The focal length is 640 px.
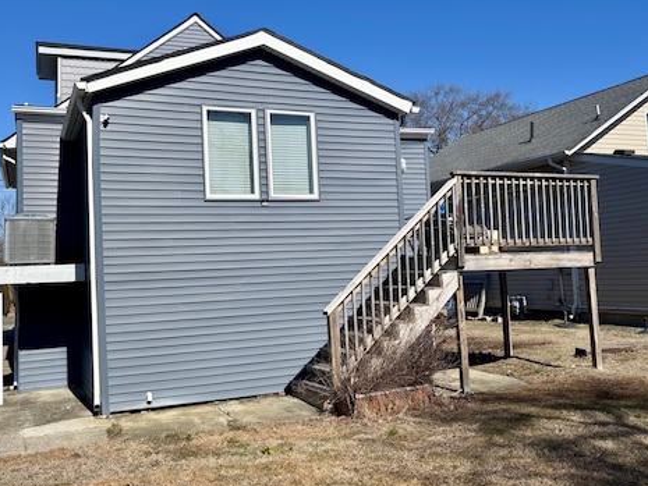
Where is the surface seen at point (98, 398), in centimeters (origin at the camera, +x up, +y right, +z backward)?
(-189, -274, -772)

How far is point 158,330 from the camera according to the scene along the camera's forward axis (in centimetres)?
799

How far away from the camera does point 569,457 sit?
548cm

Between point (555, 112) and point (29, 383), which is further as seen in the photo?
point (555, 112)

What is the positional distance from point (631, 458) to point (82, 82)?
23.0ft

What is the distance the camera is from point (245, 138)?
864 cm

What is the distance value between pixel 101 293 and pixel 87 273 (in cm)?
113

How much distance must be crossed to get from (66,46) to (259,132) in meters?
6.01

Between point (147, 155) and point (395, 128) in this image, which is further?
point (395, 128)

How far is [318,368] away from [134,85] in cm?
429

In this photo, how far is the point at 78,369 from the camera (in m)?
9.90

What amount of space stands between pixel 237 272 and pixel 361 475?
392 cm

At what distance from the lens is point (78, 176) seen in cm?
1007

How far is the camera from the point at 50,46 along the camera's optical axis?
1210cm

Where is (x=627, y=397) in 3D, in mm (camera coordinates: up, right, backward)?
(-1803, 3551, -7629)

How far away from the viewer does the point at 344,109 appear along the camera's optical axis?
9.26 meters

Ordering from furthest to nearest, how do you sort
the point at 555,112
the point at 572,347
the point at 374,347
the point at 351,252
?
the point at 555,112, the point at 572,347, the point at 351,252, the point at 374,347

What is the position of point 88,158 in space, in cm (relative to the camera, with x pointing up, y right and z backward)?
(107, -297, -789)

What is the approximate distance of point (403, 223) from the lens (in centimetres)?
972

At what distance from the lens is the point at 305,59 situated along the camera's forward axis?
349 inches

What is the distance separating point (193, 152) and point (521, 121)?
1652 centimetres

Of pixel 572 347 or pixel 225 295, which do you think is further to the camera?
pixel 572 347

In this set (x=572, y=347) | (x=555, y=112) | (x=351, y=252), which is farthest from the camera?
(x=555, y=112)
